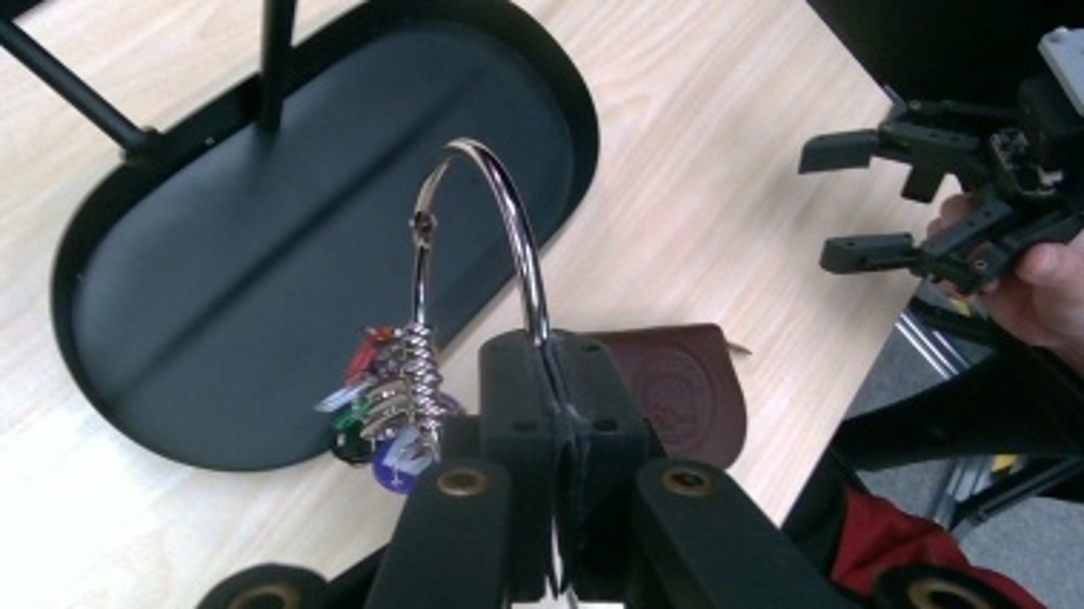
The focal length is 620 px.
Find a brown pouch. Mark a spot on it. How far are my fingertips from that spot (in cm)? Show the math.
Where the fingertips would meet: pixel (533, 384), depth ~ 11.4 cm
Brown pouch: pixel (670, 358), depth ~ 33.5 cm
Forward = object depth - fingertip depth = 33.5 - 11.4 = 22.1 cm
Right of the fingertips ~ 9.3 cm
Down from the fingertips ~ 0.1 cm
Total distance = sqrt(forward**2 + right**2 + down**2) = sqrt(22.1**2 + 9.3**2 + 0.1**2) = 24.0 cm
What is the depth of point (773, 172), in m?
0.43
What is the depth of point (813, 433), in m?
0.39
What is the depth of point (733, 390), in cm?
34.5
